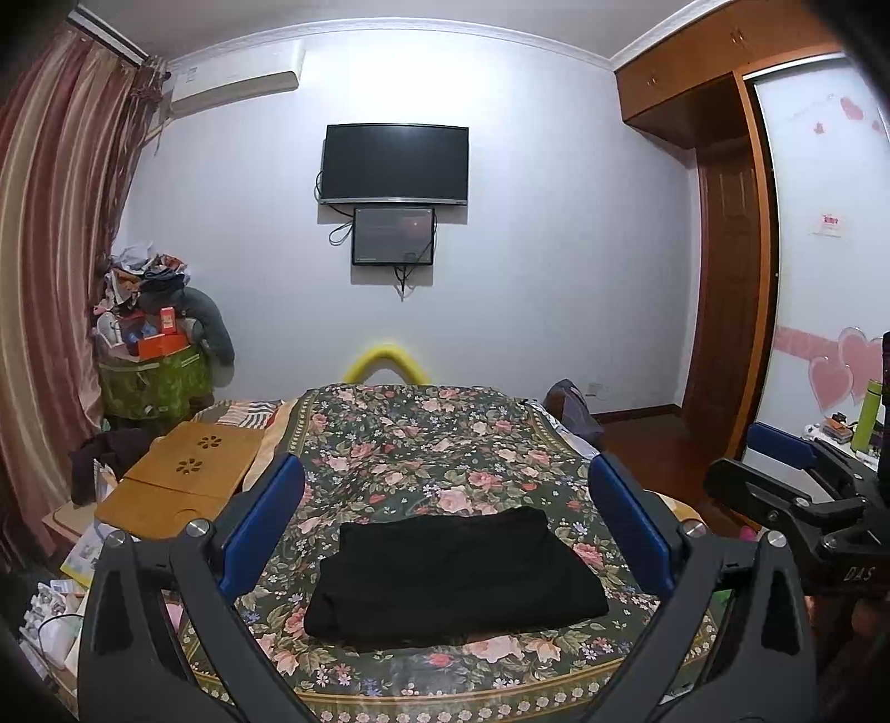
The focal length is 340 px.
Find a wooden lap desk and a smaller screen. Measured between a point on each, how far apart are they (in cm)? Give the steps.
Wooden lap desk: at (183, 479), depth ≈ 59.5 cm
Smaller screen: at (393, 237), depth ≈ 155.9 cm
Offset across the image ≈ 94.3 cm
Depth offset = 155.9 − 59.5 = 96.4 cm
Distance = √(offset across the image² + depth offset²) = √(94.3² + 96.4²) = 134.9 cm
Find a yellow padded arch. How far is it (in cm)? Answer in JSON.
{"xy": [386, 352], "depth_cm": 175.1}
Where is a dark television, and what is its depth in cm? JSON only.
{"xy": [395, 162], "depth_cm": 147.4}
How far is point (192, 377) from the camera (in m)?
1.36
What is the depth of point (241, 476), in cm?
66.5
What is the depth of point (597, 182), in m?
1.73
